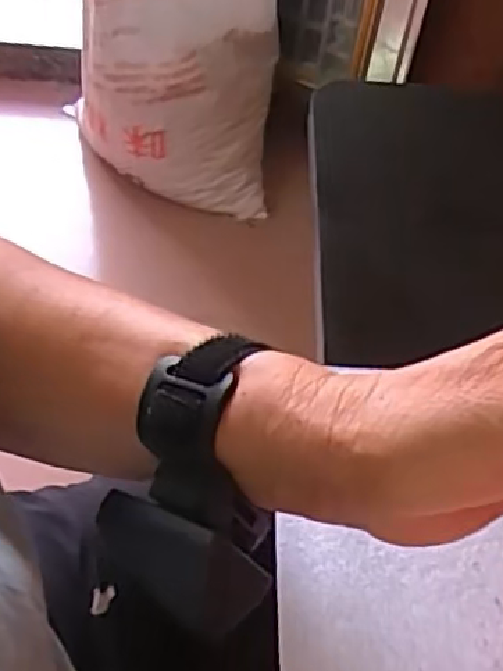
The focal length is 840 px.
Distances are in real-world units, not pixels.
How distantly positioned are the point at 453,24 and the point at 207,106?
575 mm

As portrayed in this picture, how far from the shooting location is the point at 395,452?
0.794 feet

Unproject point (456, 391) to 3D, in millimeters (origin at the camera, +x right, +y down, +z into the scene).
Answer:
(58, 15, 242)

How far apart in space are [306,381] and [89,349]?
9.5 cm

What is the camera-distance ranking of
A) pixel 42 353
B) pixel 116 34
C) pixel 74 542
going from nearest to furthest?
1. pixel 42 353
2. pixel 74 542
3. pixel 116 34

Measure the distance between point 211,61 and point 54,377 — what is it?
106.6 centimetres

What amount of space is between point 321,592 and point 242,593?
55 millimetres

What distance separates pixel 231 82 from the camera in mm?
1327

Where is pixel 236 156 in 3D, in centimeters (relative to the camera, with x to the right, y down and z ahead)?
(-2.6, -30.9, 143.2)

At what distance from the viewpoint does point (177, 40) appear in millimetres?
1253

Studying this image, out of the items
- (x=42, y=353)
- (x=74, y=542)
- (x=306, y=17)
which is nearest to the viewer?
(x=42, y=353)

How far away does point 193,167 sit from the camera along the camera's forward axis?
4.703ft

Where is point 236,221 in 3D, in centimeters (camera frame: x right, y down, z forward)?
(-2.8, -21.4, 156.2)

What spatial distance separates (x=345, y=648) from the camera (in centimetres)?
32.6

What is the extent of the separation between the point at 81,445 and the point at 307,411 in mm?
121

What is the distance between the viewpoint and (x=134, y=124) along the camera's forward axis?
4.392ft

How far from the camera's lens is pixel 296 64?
1439 mm

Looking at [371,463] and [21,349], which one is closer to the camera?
[371,463]

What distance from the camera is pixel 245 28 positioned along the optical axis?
4.376ft

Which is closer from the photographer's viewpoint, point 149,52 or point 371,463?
point 371,463

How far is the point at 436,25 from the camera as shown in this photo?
1624mm

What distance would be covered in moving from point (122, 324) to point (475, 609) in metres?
0.178
